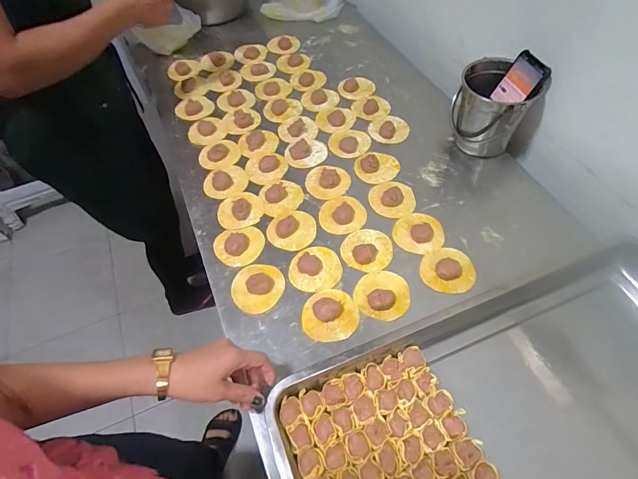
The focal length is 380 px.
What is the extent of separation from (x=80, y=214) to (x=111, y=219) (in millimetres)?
811

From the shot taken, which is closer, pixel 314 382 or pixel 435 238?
pixel 314 382

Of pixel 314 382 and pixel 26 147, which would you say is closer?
pixel 314 382

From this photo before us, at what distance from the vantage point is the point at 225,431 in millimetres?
1149

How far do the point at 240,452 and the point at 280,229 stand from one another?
2.791 ft

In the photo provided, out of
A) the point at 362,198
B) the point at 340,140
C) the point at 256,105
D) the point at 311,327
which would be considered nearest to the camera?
the point at 311,327

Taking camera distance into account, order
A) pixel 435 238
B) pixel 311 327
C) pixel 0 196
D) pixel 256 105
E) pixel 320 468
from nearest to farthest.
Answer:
pixel 320 468
pixel 311 327
pixel 435 238
pixel 256 105
pixel 0 196

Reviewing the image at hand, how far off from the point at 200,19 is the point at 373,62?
46.2 centimetres

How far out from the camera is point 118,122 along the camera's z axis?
763 mm

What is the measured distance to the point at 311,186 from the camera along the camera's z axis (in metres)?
0.698

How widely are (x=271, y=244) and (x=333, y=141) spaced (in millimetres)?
267

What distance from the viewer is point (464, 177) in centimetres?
70.5

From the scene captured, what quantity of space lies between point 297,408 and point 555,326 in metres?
0.380

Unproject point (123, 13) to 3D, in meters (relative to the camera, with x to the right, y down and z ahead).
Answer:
(-0.302, -0.351, 0.599)

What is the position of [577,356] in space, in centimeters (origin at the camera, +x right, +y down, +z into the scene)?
(35.7, 16.2, 52.0)

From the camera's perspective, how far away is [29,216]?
166.0 centimetres

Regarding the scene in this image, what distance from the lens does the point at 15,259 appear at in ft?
5.314

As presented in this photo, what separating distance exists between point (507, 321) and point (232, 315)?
39.6 centimetres

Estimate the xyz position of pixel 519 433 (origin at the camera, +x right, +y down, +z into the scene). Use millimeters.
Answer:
(254, 246, 478)

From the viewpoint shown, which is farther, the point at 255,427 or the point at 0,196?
the point at 0,196

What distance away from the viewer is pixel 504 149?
0.712 meters

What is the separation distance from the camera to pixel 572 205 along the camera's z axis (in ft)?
2.186

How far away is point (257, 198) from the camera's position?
695 mm
